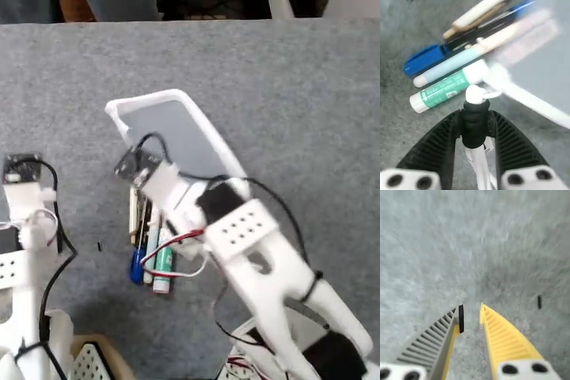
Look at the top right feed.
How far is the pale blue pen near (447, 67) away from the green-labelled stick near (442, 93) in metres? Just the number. 0.025
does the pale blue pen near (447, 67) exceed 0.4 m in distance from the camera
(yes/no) no
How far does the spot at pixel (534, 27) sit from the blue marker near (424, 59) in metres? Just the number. 0.106
